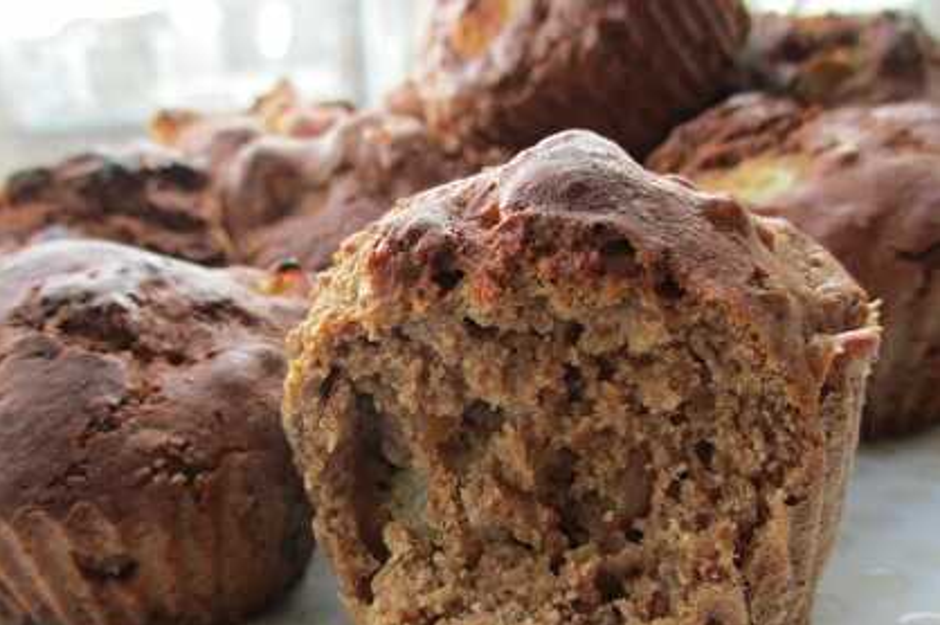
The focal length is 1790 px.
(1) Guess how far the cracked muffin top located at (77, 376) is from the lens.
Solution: About 24.4 centimetres
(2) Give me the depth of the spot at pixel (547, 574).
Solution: About 21.7 centimetres
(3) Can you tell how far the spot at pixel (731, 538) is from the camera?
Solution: About 20.8 centimetres
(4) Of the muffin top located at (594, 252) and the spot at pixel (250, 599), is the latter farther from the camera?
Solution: Yes
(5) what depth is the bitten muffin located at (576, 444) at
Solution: About 21.3 centimetres
